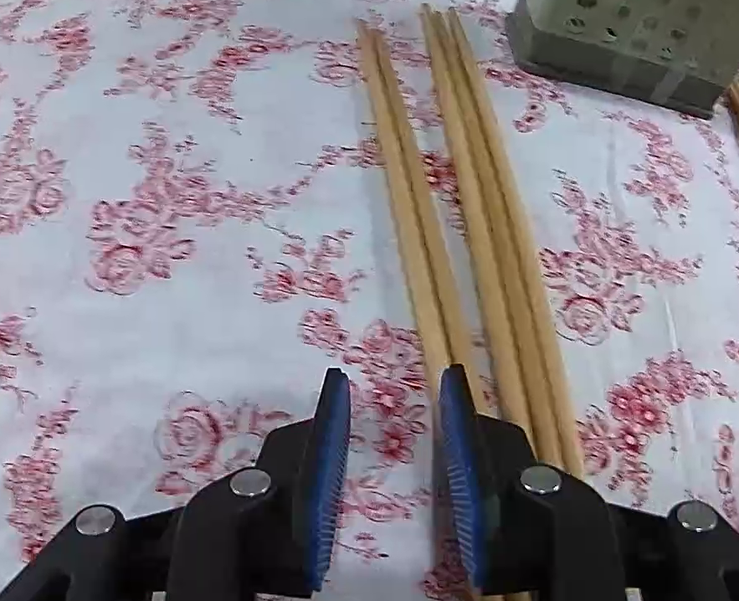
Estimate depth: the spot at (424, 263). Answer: Around 157 mm.
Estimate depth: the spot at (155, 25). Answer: Around 208 mm.
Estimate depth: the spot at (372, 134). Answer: Around 186 mm.
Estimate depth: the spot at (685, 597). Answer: Around 50 mm.
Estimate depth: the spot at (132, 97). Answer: Around 182 mm.
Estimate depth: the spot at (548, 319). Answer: Around 147 mm.
